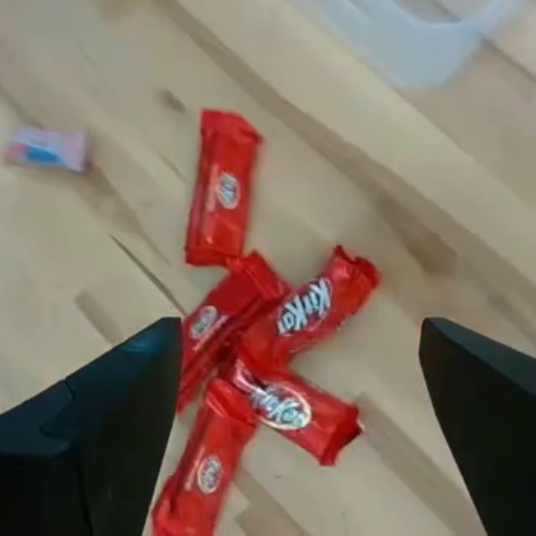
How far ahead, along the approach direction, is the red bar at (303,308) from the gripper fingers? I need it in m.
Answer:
0.13 meters along the approach axis.
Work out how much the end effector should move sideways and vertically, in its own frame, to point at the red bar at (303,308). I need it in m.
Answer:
Move the gripper 0.01 meters to the right and 0.05 meters down.
